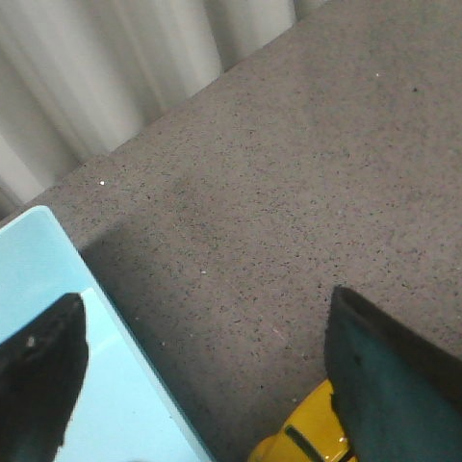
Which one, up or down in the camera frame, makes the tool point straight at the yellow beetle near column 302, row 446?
down

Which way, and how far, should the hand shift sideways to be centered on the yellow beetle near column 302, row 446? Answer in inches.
2.3 to the right

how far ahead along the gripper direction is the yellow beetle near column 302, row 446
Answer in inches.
4.1

